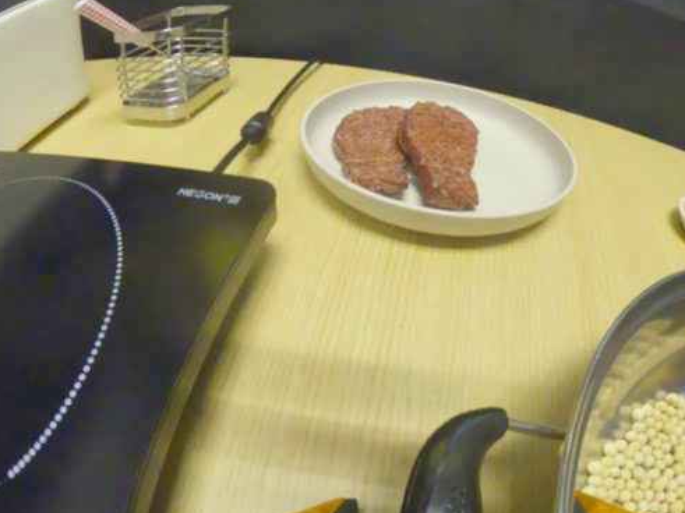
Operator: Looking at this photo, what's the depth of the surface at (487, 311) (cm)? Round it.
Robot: About 25cm
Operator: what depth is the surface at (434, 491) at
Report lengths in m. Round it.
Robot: About 0.09m
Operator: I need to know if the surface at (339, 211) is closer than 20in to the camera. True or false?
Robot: True
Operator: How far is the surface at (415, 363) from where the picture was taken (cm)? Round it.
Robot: About 22cm
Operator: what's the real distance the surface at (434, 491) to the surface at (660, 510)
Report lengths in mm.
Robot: About 141mm
